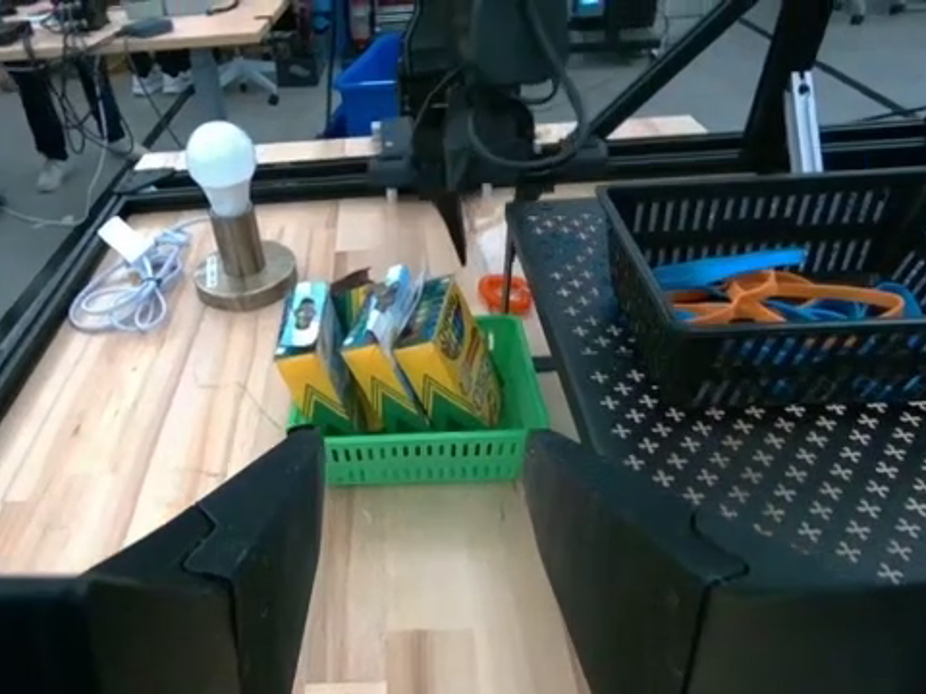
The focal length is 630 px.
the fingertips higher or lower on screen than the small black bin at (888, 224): lower
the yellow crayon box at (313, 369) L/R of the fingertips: left
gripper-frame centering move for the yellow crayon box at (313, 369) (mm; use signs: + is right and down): [-44, +76]
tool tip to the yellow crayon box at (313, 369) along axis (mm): 237
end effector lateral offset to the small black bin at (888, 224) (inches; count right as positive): +9.3
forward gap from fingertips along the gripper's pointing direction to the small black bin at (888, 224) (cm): 20.3
